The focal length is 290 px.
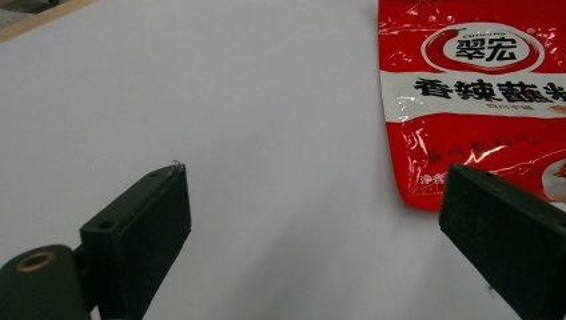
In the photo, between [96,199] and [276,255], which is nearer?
[276,255]

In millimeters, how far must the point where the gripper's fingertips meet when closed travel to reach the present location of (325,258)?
56

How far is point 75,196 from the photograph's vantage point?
179 mm

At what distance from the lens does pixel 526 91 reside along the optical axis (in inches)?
7.72

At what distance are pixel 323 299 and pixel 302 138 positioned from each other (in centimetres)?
10.0

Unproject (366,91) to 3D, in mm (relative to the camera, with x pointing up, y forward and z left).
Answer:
(52, 217, -62)

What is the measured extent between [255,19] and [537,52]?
23.8cm

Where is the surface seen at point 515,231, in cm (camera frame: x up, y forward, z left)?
(-1.7, 6.9, -5.6)

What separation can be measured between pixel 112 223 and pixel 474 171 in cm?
9.7

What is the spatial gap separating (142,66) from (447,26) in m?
0.267

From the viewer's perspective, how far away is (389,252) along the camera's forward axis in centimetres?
14.7

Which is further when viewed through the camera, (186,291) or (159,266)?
(186,291)

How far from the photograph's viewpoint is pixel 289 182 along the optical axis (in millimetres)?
175

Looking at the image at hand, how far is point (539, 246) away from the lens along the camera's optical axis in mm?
64

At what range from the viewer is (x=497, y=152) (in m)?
0.154

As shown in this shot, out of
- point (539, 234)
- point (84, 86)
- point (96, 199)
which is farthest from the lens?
point (84, 86)

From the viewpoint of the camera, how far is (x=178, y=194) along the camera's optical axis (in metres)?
0.087

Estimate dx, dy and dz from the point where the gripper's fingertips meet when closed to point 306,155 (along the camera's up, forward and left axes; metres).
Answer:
(0.011, 0.073, -0.005)

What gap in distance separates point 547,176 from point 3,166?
0.331m

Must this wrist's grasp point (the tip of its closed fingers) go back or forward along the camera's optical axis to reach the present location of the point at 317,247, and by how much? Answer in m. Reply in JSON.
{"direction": "forward", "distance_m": 0.038}

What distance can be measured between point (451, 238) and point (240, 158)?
130mm

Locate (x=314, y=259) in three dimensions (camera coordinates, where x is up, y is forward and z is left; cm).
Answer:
(-5.1, 14.8, -1.6)

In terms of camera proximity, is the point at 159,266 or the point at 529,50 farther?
the point at 529,50

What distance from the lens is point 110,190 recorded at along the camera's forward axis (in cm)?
18.1

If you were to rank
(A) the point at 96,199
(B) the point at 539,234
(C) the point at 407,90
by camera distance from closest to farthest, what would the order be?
(B) the point at 539,234 → (A) the point at 96,199 → (C) the point at 407,90

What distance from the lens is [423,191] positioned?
0.498ft

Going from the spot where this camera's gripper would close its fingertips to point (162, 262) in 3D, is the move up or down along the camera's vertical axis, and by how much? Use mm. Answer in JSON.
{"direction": "down", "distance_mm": 20}
